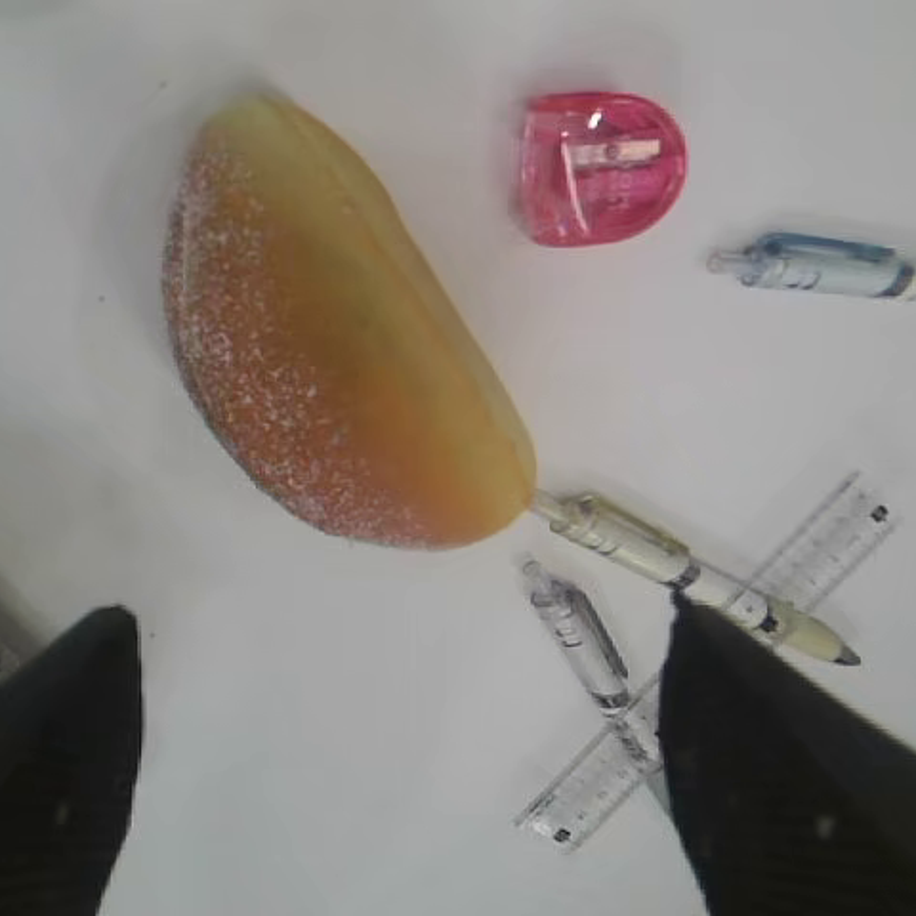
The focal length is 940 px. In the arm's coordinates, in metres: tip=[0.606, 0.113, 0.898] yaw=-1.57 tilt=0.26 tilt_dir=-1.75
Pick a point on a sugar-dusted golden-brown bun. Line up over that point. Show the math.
Sugar-dusted golden-brown bun: pixel (336, 373)
Where the gripper would land: (307, 439)
Offset right in the picture ≈ 0.006 m
Offset up in the picture ≈ 0.013 m
Picture right, in the arm's axes = (cos(yaw), sin(yaw)) = (cos(-1.57), sin(-1.57)) = (0.001, -1.000)
Picture up, in the arm's axes = (-sin(yaw), cos(yaw)) = (1.000, 0.001)
Move = offset right × picture right + offset up × picture up = 0.006 × (0.001, -1.000) + 0.013 × (1.000, 0.001) = (0.013, -0.006) m
New position = tip + move = (0.606, 0.113) + (0.013, -0.006) = (0.619, 0.107) m
Distance to move = √(0.013² + (-0.006)²) = 0.014 m
Lined up before the move (within 0.02 m)? 0.014 < 0.02, so yes
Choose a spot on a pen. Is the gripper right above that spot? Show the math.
Pen: pixel (787, 258)
Where the gripper would land: (307, 439)
Offset right in the picture ≈ 0.143 m
Offset up in the picture ≈ 0.016 m
Picture right, in the arm's axes = (cos(yaw), sin(yaw)) = (cos(-1.57), sin(-1.57)) = (0.001, -1.000)
Picture up, in the arm's axes = (-sin(yaw), cos(yaw)) = (1.000, 0.001)
Move = offset right × picture right + offset up × picture up = 0.143 × (0.001, -1.000) + 0.016 × (1.000, 0.001) = (0.016, -0.143) m
New position = tip + move = (0.606, 0.113) + (0.016, -0.143) = (0.622, -0.030) m
Distance to move = √(0.016² + (-0.143)²) = 0.144 m
Lined up (within 0.02 m)? 0.144 ≥ 0.02, so no
